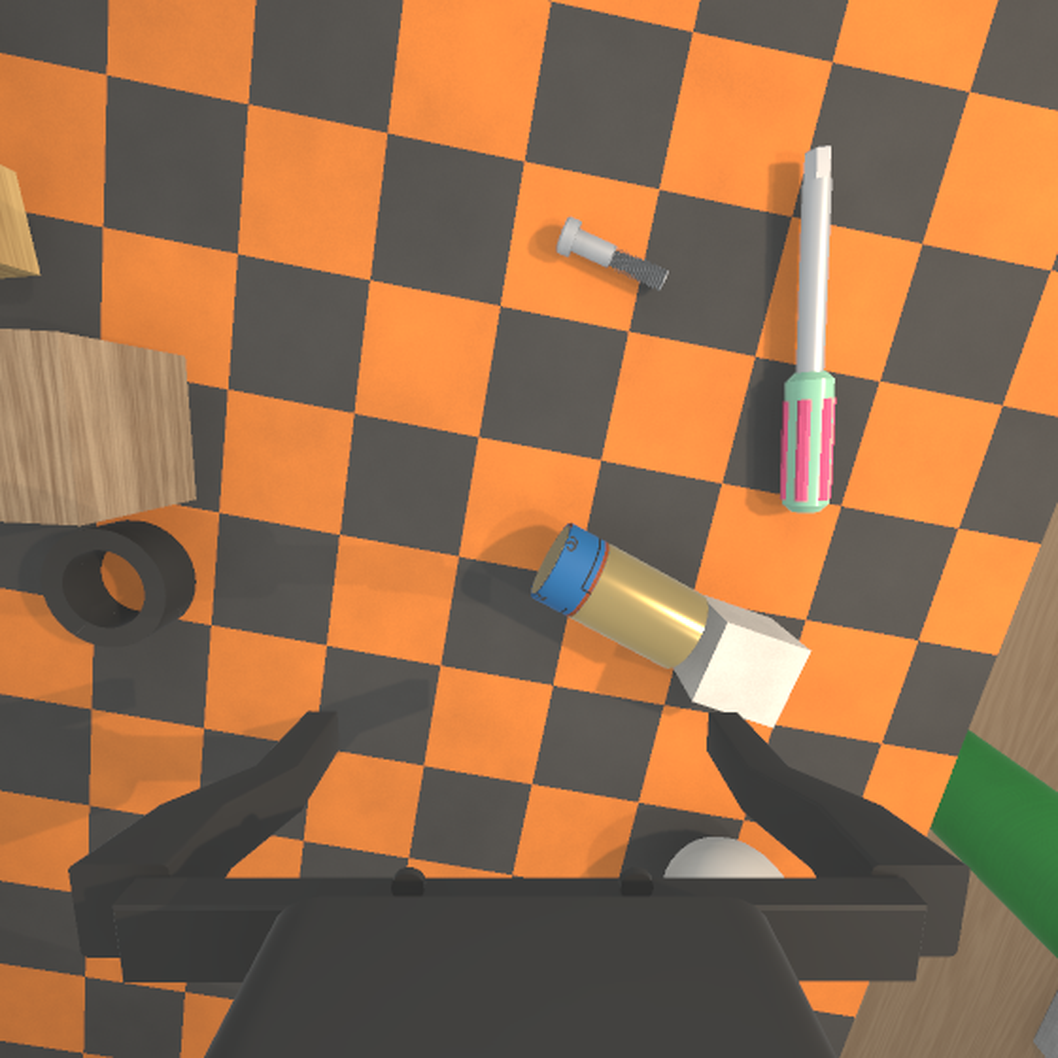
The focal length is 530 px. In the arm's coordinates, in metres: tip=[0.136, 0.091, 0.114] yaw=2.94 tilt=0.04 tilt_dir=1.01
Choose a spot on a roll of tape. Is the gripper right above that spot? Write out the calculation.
Roll of tape: pixel (89, 594)
Spot straight below the gripper: (526, 611)
Gap right in the image ≈ -0.181 m
Gap up in the image ≈ 0.009 m
Image right, in the arm's axes = (cos(yaw), sin(yaw)) = (cos(2.94), sin(2.94)) = (-0.980, 0.200)
Image up, in the arm's axes = (-sin(yaw), cos(yaw)) = (-0.200, -0.980)
Move = gap right × image right + gap up × image up = -0.181 × (-0.980, 0.200) + 0.009 × (-0.200, -0.980) = (0.176, -0.045) m
New position = tip + move = (0.136, 0.091) + (0.176, -0.045) = (0.312, 0.046) m
Distance to move = √(0.176² + (-0.045)²) = 0.182 m
Lined up (within 0.02 m)? 0.182 ≥ 0.02, so no
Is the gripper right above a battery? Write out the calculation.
Battery: pixel (620, 597)
Spot straight below the gripper: (526, 611)
Gap right in the image ≈ 0.034 m
Gap up in the image ≈ 0.017 m
Image right, in the arm's axes = (cos(yaw), sin(yaw)) = (cos(2.94), sin(2.94)) = (-0.980, 0.200)
Image up, in the arm's axes = (-sin(yaw), cos(yaw)) = (-0.200, -0.980)
Move = gap right × image right + gap up × image up = 0.034 × (-0.980, 0.200) + 0.017 × (-0.200, -0.980) = (-0.037, -0.010) m
New position = tip + move = (0.136, 0.091) + (-0.037, -0.010) = (0.099, 0.081) m
Distance to move = √((-0.037)² + (-0.010)²) = 0.038 m
Lined up (within 0.02 m)? 0.038 ≥ 0.02, so no
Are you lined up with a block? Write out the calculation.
Block: pixel (743, 664)
Spot straight below the gripper: (526, 611)
Gap right in the image ≈ 0.080 m
Gap up in the image ≈ -0.008 m
Image right, in the arm's axes = (cos(yaw), sin(yaw)) = (cos(2.94), sin(2.94)) = (-0.980, 0.200)
Image up, in the arm's axes = (-sin(yaw), cos(yaw)) = (-0.200, -0.980)
Move = gap right × image right + gap up × image up = 0.080 × (-0.980, 0.200) + (-0.008) × (-0.200, -0.980) = (-0.077, 0.024) m
New position = tip + move = (0.136, 0.091) + (-0.077, 0.024) = (0.059, 0.115) m
Distance to move = √((-0.077)² + 0.024²) = 0.081 m
Lined up (within 0.02 m)? 0.081 ≥ 0.02, so no
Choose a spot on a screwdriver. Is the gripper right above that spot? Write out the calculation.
Screwdriver: pixel (811, 382)
Spot straight below the gripper: (526, 611)
Gap right in the image ≈ 0.103 m
Gap up in the image ≈ 0.095 m
Image right, in the arm's axes = (cos(yaw), sin(yaw)) = (cos(2.94), sin(2.94)) = (-0.980, 0.200)
Image up, in the arm's axes = (-sin(yaw), cos(yaw)) = (-0.200, -0.980)
Move = gap right × image right + gap up × image up = 0.103 × (-0.980, 0.200) + 0.095 × (-0.200, -0.980) = (-0.120, -0.073) m
New position = tip + move = (0.136, 0.091) + (-0.120, -0.073) = (0.016, 0.018) m
Distance to move = √((-0.120)² + (-0.073)²) = 0.140 m
Lined up (within 0.02 m)? 0.140 ≥ 0.02, so no
